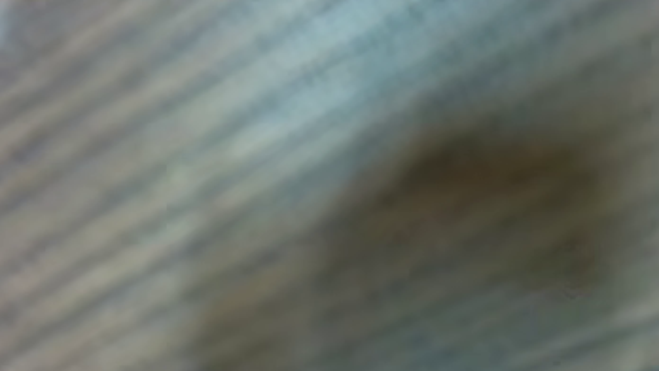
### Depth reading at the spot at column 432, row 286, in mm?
134

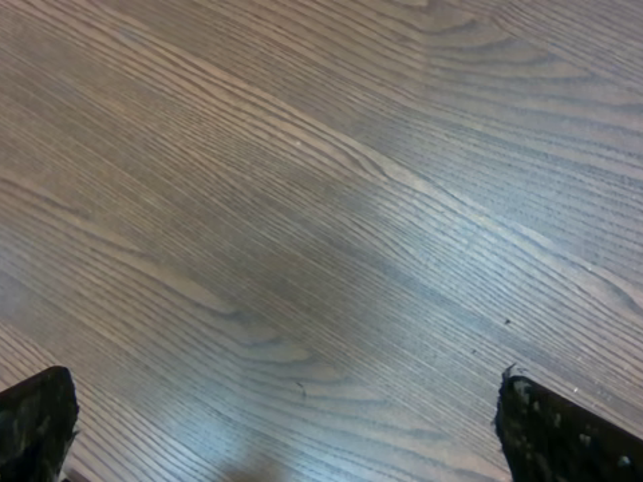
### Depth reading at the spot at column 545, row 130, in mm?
329

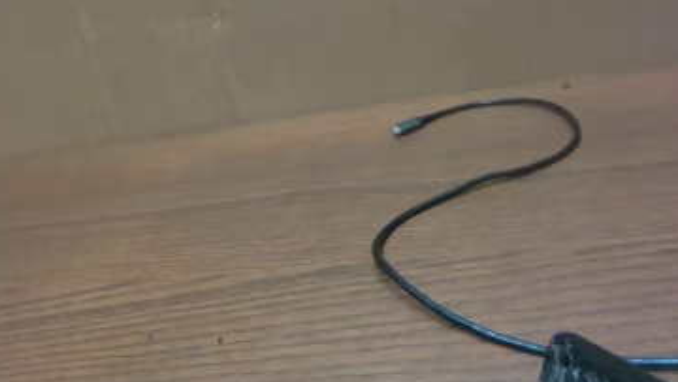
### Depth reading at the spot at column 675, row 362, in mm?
316

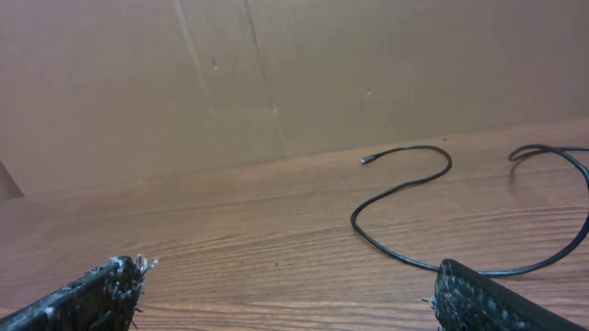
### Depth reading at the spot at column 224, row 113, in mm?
646

